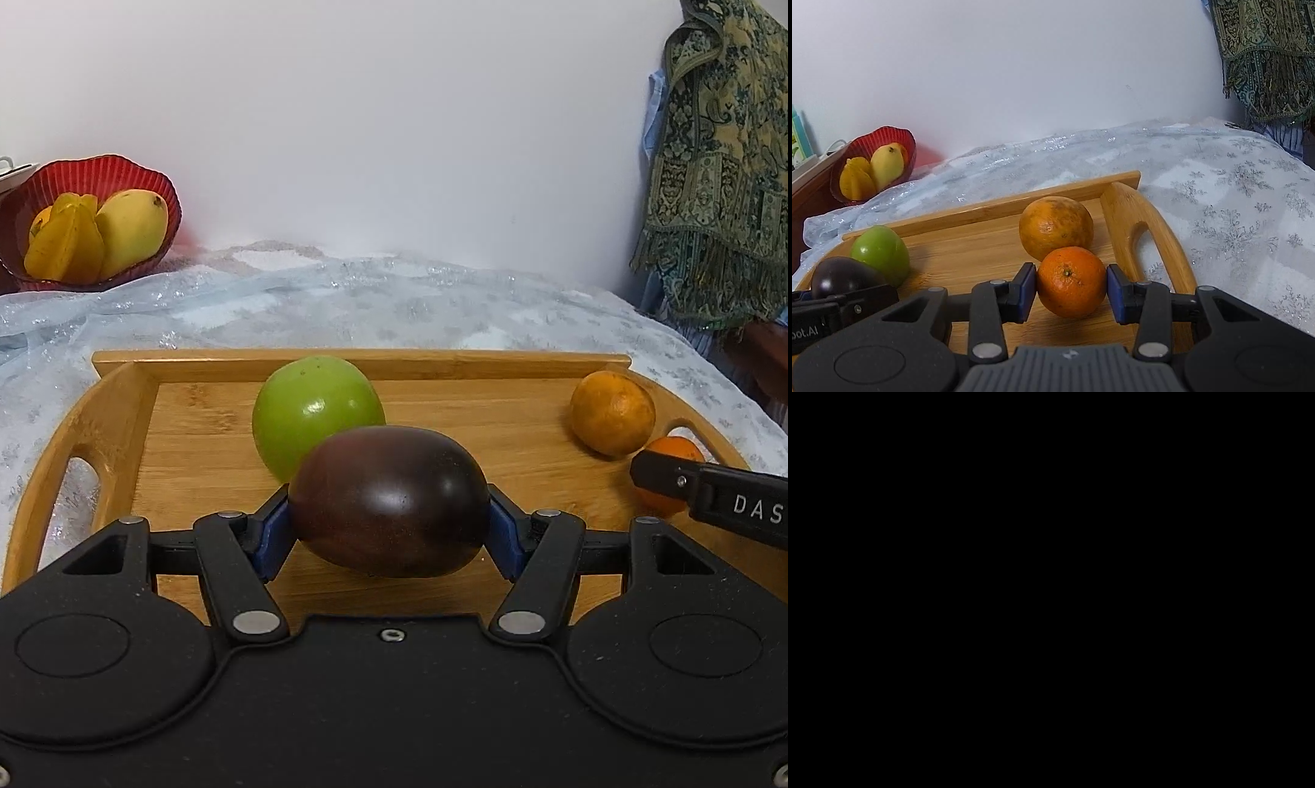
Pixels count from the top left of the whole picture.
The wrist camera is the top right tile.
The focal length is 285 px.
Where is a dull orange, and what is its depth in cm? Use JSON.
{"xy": [1056, 226], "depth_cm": 18.6}
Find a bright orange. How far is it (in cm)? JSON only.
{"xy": [1071, 282], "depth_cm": 12.8}
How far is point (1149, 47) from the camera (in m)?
0.54
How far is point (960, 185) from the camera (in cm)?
41.5
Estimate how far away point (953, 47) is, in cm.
52.3
